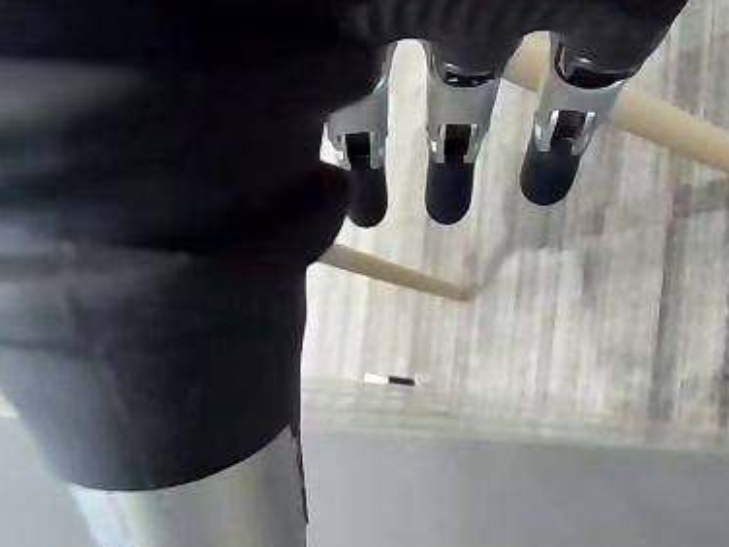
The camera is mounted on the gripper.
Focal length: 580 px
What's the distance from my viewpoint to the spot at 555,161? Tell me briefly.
Seen from the camera, the spot at 555,161 lies at a depth of 6.4 in.
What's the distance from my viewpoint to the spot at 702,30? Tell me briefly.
Seen from the camera, the spot at 702,30 lies at a depth of 18.9 in.
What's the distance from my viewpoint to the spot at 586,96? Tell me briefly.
Seen from the camera, the spot at 586,96 lies at a depth of 5.0 in.
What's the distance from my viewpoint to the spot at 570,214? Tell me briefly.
Seen from the camera, the spot at 570,214 lies at a depth of 22.6 in.
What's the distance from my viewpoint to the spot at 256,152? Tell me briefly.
Seen from the camera, the spot at 256,152 lies at a depth of 1.9 in.
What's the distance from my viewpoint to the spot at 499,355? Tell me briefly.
Seen from the camera, the spot at 499,355 lies at a depth of 25.0 in.
